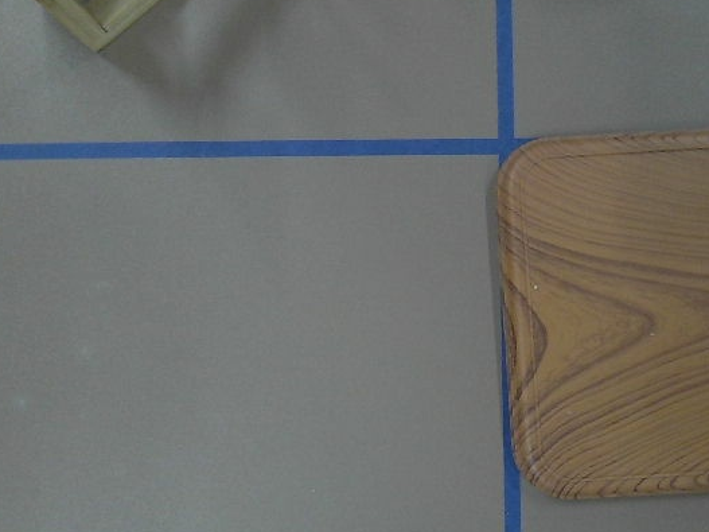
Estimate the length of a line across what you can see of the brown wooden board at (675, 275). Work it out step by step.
Physical size ≈ 21.3 cm
Edge pixels: (668, 133), (687, 491)
Size in the image = √((687 - 668)² + (491 - 133)²) = 359 px
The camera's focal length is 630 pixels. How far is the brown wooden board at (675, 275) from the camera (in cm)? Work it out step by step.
Distance from the camera = focal length × physical size / size in the image = 630 × 21.3 / 359 = 37.4 cm
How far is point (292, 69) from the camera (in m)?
0.391
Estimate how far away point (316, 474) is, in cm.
38.5
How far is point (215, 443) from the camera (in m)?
0.387
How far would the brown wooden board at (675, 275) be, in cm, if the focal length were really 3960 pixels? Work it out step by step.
Distance from the camera = focal length × physical size / size in the image = 3960 × 21.3 / 359 = 235.0 cm
